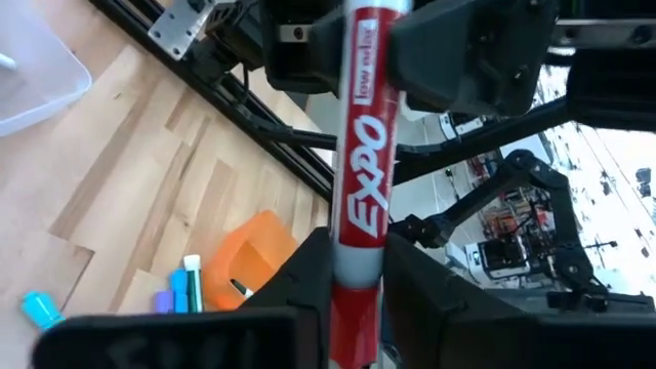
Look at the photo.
the green marker at 192,259 horizontal side vs hand:
Left.
range to the green marker at 192,259:
39.5 cm.
in-hand camera vertical offset from the gripper's centerline to the green marker at 192,259:
Down by 16.1 cm.
